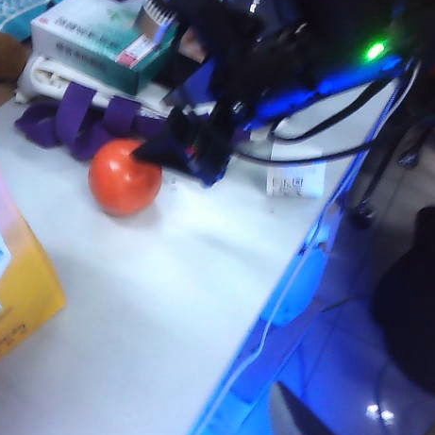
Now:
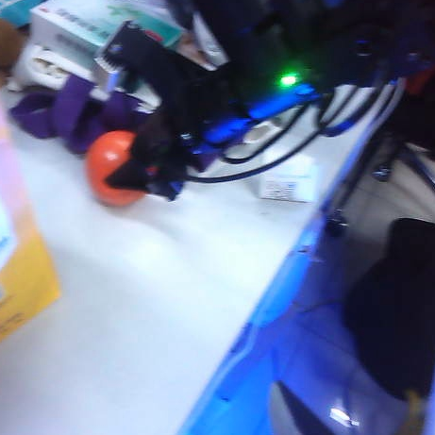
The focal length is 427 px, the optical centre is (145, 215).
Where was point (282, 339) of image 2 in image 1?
[309, 337]
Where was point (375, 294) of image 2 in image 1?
[404, 288]
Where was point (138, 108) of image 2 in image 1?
[140, 112]
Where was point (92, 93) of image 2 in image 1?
[93, 100]
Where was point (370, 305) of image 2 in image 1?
[399, 299]
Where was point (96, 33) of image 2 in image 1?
[95, 39]
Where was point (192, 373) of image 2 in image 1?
[200, 379]
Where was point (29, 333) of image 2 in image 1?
[37, 343]
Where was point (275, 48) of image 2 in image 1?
moved
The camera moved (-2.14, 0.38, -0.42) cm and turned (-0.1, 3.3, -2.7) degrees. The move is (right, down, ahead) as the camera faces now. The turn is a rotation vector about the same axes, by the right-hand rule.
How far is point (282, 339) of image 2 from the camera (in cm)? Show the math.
In image 1: (309, 337)
Lens distortion: small
With the camera's turn undone = (309, 337) rotated by (0.1, -3.3, 2.7) degrees = (276, 341)
Disparity in x = 276 − 282 = -6 px, too small to triangulate
Depth by eye ≈ 120.0 cm
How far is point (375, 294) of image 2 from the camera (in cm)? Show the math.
In image 1: (404, 288)
Lens distortion: small
With the camera's turn undone = (404, 288) rotated by (0.1, -3.3, 2.7) degrees = (368, 296)
Disparity in x = 368 − 375 = -7 px, too small to triangulate
Depth by eye ≈ 111.0 cm
